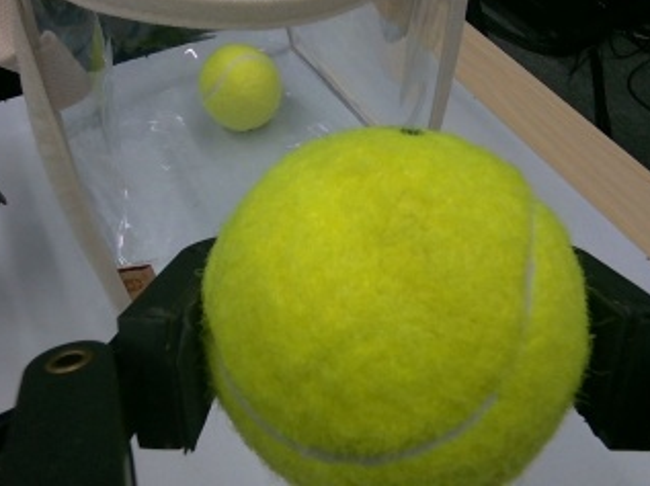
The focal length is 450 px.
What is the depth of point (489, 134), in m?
0.392
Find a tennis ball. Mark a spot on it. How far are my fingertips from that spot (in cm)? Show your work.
Where the fingertips would meet: at (376, 265), depth ≈ 11.2 cm
Tennis ball: at (238, 81), depth ≈ 33.4 cm
Ahead = object depth − fingertip depth = 33.4 − 11.2 = 22.2 cm
Right of the fingertips ≈ -8.6 cm
Down from the fingertips ≈ -12.6 cm
Total distance = √(ahead² + right² + down²) = √(22.2² + (-8.6)² + (-12.6)²) = 26.9 cm
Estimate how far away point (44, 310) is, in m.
0.293
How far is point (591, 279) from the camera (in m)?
0.082
